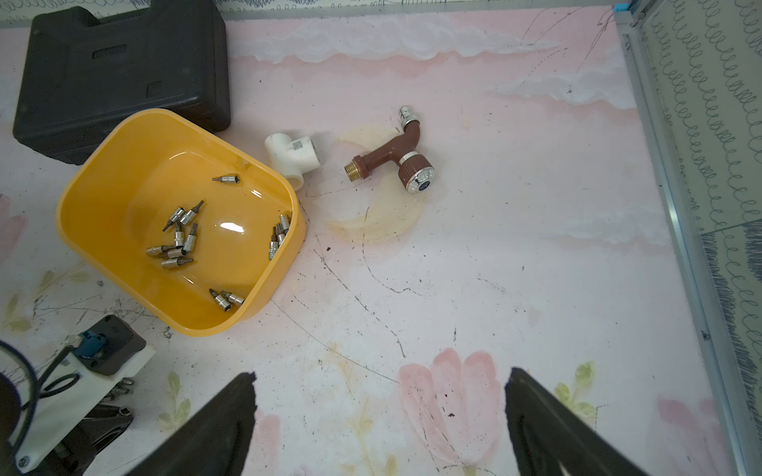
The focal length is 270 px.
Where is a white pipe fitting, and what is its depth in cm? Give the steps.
Pixel: (292, 156)
Edge pixels: (272, 134), (309, 171)
Span in the image = √((309 - 272)² + (171 - 134)²) = 52 px
Real span ≈ 6.1 cm
Depth = focal length × real span / span in the image = 270 × 6.1 / 52 = 31.7 cm
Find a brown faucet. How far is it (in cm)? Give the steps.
Pixel: (416, 171)
Edge pixels: (382, 146), (426, 188)
Span in the image = √((426 - 382)² + (188 - 146)²) = 61 px
Real span ≈ 7.2 cm
Depth = focal length × real span / span in the image = 270 × 7.2 / 61 = 31.9 cm
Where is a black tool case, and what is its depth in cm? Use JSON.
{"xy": [112, 66], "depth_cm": 32.2}
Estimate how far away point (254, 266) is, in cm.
31.4
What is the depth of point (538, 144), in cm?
33.7
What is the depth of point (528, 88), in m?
0.358
